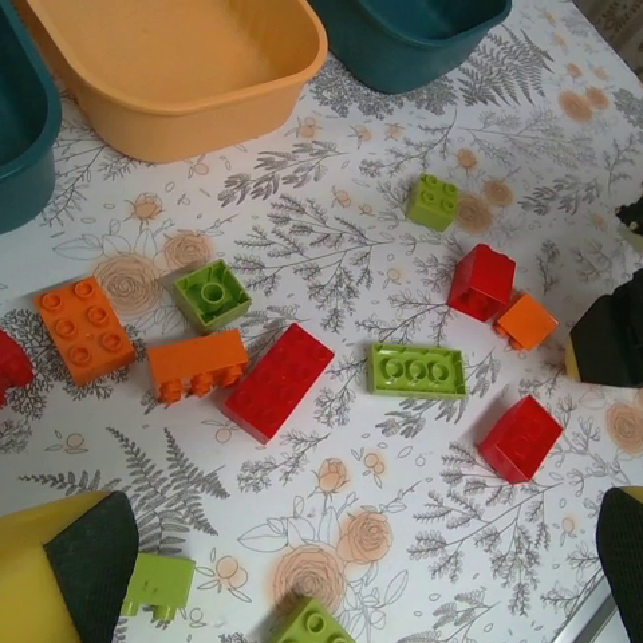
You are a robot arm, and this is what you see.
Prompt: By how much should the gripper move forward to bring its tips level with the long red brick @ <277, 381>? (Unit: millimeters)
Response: 176 mm.

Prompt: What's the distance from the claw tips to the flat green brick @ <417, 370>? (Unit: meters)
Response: 0.24 m.

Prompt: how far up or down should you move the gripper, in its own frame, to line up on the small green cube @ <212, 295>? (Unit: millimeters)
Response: 45 mm down.

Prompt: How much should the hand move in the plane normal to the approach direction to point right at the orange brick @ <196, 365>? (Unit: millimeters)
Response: 84 mm to the left; 64 mm down.

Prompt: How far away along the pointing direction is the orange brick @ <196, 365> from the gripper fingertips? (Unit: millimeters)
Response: 160 mm.

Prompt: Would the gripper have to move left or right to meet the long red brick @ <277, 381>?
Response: Left.

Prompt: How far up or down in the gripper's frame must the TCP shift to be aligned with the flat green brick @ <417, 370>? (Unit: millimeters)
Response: 102 mm down.

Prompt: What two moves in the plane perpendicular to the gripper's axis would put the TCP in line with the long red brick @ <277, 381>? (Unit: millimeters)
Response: 46 mm to the left; 84 mm down.

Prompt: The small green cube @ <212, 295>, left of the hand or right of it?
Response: Left.

